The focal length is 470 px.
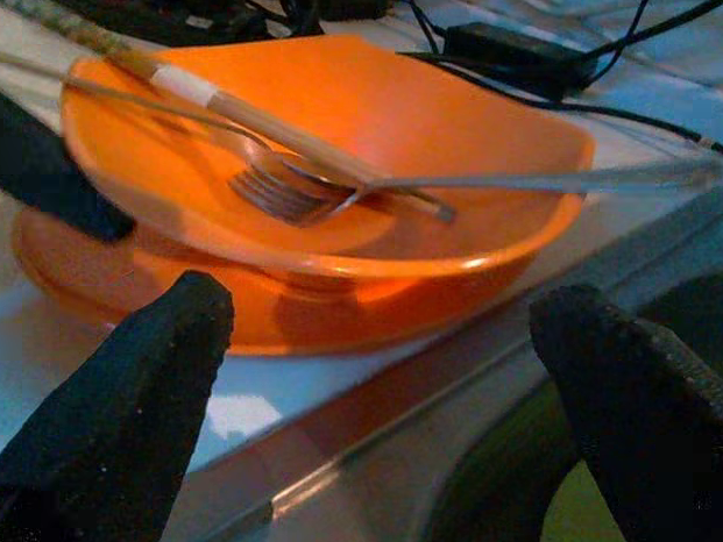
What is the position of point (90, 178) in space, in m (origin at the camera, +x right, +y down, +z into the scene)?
(-0.072, -0.024, 0.122)

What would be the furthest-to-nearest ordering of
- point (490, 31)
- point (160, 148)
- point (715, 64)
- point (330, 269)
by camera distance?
point (490, 31) > point (715, 64) > point (160, 148) > point (330, 269)

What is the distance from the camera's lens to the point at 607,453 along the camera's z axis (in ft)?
0.260

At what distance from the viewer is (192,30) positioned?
1.248ft

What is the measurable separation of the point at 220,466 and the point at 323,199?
0.110 metres

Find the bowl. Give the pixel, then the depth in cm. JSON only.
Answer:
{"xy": [370, 128], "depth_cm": 23.5}

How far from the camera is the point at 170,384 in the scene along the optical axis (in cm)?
7.1

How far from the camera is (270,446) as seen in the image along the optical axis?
0.142 m

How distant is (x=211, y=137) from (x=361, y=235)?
0.255 ft

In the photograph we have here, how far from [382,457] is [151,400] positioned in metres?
0.096

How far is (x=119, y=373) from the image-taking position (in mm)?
64

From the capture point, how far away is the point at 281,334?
15.8 centimetres

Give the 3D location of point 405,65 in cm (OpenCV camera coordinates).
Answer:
(2.2, -10.4, 23.4)

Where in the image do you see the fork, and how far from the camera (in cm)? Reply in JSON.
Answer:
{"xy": [276, 186], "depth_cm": 20.5}

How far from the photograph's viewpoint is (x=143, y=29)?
395 mm

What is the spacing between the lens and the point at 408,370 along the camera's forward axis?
168mm

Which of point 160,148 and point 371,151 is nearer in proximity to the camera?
point 160,148

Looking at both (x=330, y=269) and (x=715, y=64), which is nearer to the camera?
(x=330, y=269)

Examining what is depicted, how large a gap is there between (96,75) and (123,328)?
138mm
